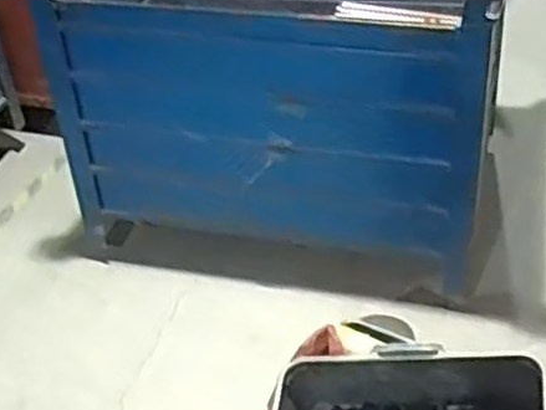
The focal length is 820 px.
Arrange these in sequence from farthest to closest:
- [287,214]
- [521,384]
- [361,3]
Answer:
[361,3]
[287,214]
[521,384]

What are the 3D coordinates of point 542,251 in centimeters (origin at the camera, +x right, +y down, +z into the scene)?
(63.2, 10.9, 191.7)

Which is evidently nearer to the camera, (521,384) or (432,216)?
(521,384)

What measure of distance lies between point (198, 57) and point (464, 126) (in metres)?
0.573

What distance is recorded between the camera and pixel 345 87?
1685 millimetres

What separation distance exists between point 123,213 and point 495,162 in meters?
0.960

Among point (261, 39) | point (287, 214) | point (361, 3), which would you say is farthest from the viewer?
point (361, 3)

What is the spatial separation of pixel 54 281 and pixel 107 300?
163mm

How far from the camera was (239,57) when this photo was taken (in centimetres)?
172.3

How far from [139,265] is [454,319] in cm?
77.2

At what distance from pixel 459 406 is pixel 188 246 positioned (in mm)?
968

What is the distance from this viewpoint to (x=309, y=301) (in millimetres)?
1937

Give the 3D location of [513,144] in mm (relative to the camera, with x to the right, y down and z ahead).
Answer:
(641, -161, 2177)

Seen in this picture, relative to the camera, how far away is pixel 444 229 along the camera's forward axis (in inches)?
66.85

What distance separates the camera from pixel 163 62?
1.742 metres

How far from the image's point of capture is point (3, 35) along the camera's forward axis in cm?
220.9

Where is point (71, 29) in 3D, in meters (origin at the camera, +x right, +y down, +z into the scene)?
(-0.414, -0.362, 1.686)

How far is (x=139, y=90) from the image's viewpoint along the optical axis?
5.868 feet

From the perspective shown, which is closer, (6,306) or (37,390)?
(37,390)

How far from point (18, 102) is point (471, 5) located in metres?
1.411

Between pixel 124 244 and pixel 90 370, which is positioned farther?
pixel 124 244

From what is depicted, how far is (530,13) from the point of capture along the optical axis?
256.7cm

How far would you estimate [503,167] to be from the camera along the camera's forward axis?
2125 millimetres
